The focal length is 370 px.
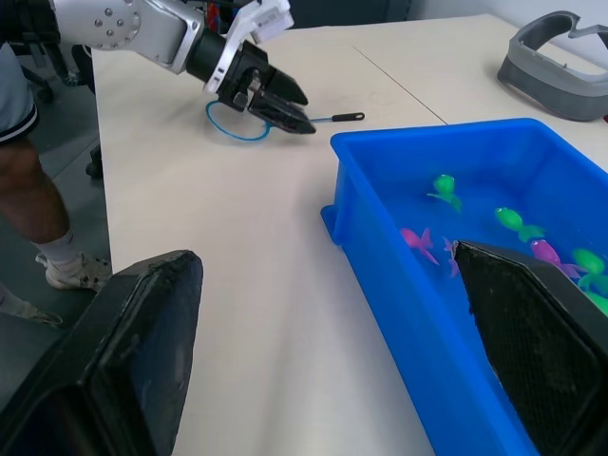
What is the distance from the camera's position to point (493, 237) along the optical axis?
314 millimetres

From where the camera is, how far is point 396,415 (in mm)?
228

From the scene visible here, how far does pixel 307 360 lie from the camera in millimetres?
251

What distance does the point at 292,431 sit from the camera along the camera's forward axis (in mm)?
221

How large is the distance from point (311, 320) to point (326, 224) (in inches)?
3.60

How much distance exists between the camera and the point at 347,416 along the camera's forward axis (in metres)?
0.228

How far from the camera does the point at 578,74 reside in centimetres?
49.6

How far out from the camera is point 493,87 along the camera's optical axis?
0.565m

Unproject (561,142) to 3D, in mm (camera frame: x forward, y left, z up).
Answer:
(308, -216, 69)

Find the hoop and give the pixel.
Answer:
[228,123]

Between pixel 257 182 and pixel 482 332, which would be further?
pixel 257 182

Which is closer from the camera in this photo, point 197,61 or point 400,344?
point 400,344

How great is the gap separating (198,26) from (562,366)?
0.377 metres

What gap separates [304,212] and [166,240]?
4.85 inches

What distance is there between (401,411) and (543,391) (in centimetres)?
18.7

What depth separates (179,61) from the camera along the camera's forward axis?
0.354 metres

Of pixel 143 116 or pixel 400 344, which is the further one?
pixel 143 116

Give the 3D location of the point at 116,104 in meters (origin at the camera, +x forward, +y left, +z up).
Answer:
(0.449, 0.228, 0.147)
